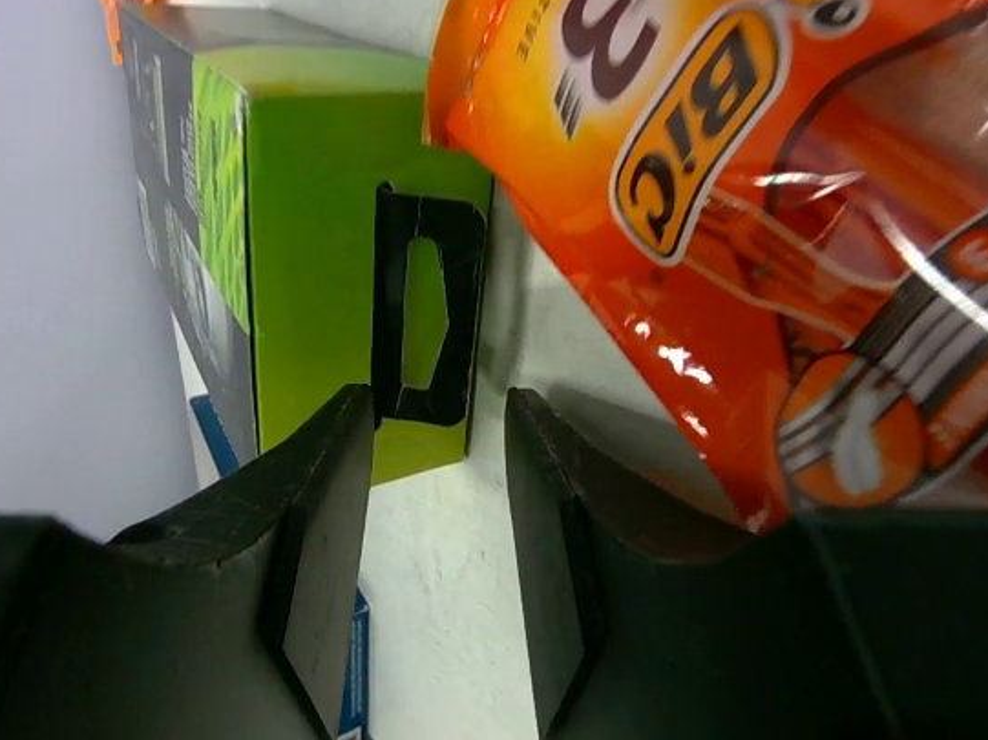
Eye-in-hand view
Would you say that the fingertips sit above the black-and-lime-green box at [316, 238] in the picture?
No.
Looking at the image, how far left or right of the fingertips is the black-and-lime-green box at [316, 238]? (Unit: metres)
Looks like 0.021 m left.
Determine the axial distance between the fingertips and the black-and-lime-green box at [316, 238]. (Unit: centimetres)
1.7 cm.
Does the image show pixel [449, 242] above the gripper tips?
Yes.
